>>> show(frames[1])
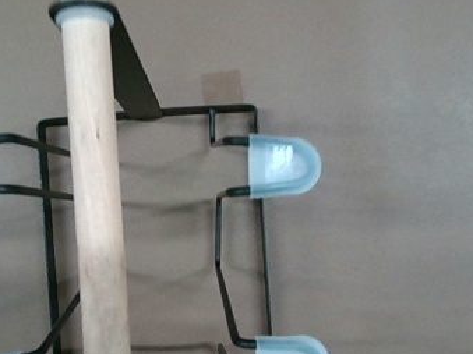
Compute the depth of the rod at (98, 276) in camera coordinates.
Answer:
As far as I can tell, the rod at (98, 276) is 14.6 cm from the camera.
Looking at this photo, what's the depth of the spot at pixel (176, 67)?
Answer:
The spot at pixel (176, 67) lies at roughly 33.2 cm from the camera.
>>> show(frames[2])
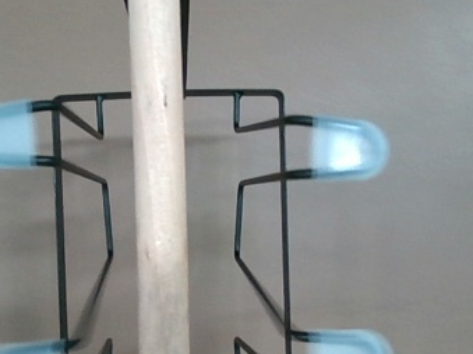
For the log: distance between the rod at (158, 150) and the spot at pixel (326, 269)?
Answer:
The 3D distance between the rod at (158, 150) and the spot at pixel (326, 269) comes to 29.6 cm.
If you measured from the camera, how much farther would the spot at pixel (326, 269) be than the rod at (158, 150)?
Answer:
The difference in camera distance, the spot at pixel (326, 269) minus the rod at (158, 150), is 27.2 cm.
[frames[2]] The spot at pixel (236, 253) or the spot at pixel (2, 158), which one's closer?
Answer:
Comparing the spot at pixel (2, 158) and the spot at pixel (236, 253), the smaller distance from the camera belongs to the spot at pixel (2, 158).
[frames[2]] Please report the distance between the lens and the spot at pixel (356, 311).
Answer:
The spot at pixel (356, 311) appears at a camera distance of 40.9 cm.
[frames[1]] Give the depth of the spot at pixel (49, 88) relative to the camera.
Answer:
The camera sees the spot at pixel (49, 88) at a depth of 32.7 cm.
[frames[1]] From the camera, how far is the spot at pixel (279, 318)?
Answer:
In camera coordinates, the spot at pixel (279, 318) has a depth of 32.4 cm.
